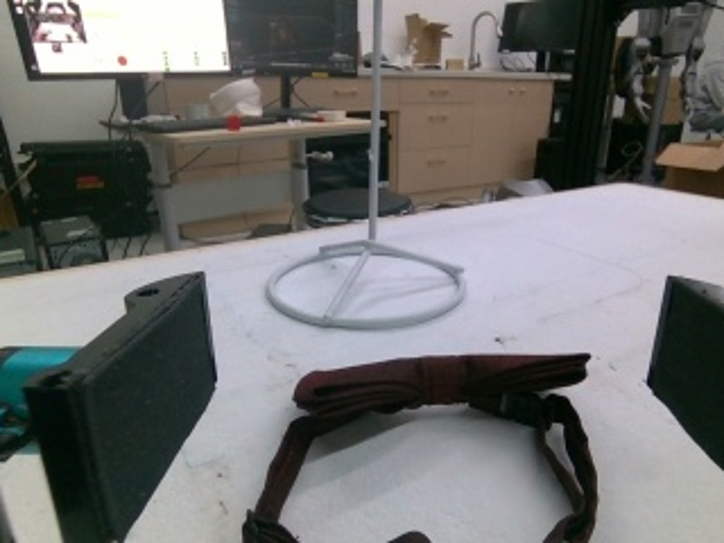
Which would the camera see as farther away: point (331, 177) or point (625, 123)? point (625, 123)
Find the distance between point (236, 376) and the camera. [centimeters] 24
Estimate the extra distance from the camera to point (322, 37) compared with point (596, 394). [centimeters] 166
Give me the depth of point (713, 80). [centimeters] 290
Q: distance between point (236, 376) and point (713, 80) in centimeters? 367
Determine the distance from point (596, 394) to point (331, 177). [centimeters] 250
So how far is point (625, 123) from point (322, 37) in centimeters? 241
